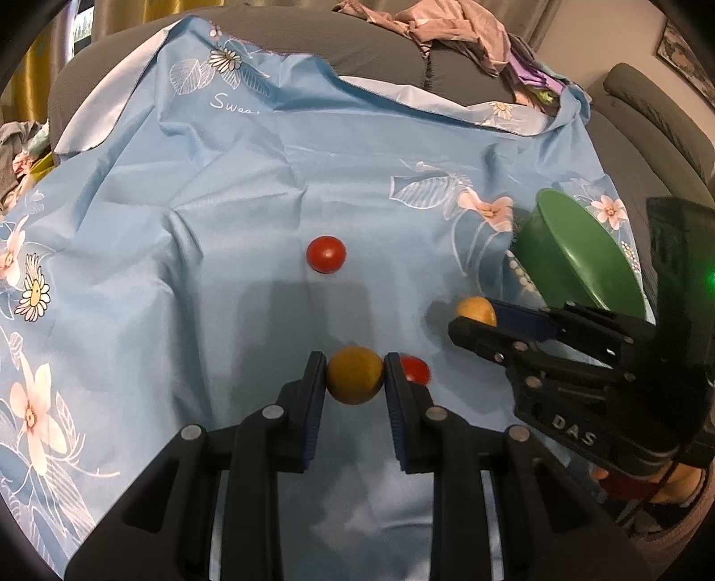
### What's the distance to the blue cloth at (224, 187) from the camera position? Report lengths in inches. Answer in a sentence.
The depth of the blue cloth at (224, 187) is 7.5 in.

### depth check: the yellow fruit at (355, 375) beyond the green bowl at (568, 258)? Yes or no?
no

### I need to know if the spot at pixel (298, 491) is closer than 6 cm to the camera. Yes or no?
no

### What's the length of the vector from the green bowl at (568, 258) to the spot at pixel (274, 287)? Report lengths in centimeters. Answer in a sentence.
The direct distance between the green bowl at (568, 258) and the spot at pixel (274, 287) works out to 23.6 cm.

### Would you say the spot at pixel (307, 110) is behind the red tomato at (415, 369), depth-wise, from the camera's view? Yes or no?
yes

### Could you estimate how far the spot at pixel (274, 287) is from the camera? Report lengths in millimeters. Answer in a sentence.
The spot at pixel (274, 287) sits 186 mm from the camera.

